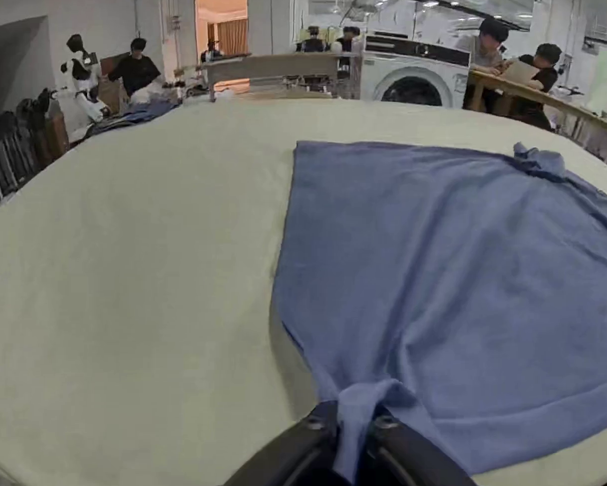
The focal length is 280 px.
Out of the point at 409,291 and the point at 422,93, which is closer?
the point at 409,291

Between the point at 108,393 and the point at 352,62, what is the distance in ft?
5.471

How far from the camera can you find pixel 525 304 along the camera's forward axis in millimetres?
189

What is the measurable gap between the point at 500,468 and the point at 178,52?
6975mm

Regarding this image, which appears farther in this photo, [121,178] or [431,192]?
[121,178]

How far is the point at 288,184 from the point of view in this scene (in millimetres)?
363

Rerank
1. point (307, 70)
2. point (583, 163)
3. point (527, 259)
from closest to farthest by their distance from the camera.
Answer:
point (527, 259)
point (583, 163)
point (307, 70)

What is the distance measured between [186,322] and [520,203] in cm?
42.1

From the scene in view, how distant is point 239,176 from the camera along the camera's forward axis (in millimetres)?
390

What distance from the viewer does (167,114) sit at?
0.891 metres

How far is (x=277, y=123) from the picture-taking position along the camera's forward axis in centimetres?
63.7

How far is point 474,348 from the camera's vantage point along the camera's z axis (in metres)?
0.168

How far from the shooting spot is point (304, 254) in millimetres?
250

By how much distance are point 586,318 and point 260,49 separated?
650.6cm

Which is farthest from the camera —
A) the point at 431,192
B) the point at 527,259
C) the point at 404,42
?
the point at 404,42

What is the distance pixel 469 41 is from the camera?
165.2 centimetres

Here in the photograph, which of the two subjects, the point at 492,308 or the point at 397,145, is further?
the point at 397,145

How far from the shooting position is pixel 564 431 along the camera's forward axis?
106mm

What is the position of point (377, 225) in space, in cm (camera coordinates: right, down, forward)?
(7.4, -1.9, 28.0)

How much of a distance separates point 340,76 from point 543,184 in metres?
1.438

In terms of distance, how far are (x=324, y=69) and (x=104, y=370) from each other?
166.6 centimetres

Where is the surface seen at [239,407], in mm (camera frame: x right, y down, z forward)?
(-41, 95, 147)

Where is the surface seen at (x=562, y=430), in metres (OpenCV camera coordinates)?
(0.173, 0.124, 0.107)
